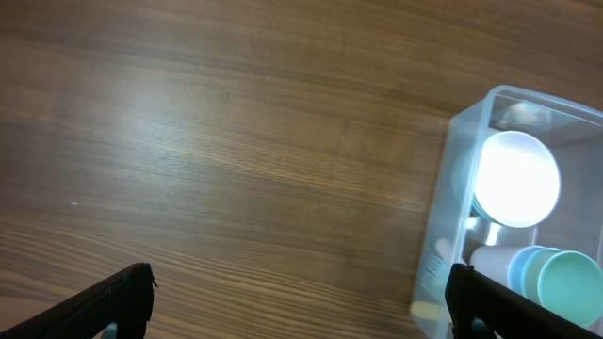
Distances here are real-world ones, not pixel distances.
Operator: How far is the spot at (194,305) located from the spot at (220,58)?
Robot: Best guess: 33.0 cm.
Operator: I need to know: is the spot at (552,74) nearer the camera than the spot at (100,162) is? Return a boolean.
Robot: false
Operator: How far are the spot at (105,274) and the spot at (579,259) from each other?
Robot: Looks like 53.8 cm.
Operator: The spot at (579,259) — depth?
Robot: The depth is 30.8 cm.
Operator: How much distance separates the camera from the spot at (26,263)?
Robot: The depth is 37.5 cm.
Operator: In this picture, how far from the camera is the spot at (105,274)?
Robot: 38.2 cm, roughly.
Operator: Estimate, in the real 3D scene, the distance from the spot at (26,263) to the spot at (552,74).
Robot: Somewhere around 77.9 cm.
